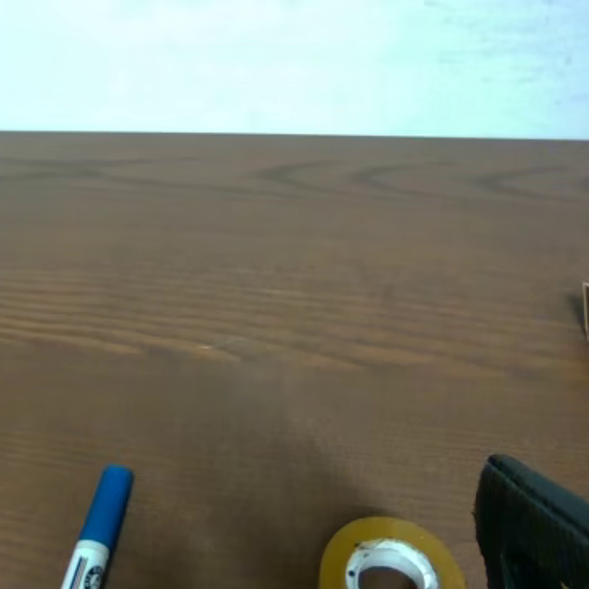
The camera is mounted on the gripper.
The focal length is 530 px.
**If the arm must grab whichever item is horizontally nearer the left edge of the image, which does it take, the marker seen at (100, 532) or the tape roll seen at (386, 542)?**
The marker.

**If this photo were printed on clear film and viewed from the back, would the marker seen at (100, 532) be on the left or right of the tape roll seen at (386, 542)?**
Right.

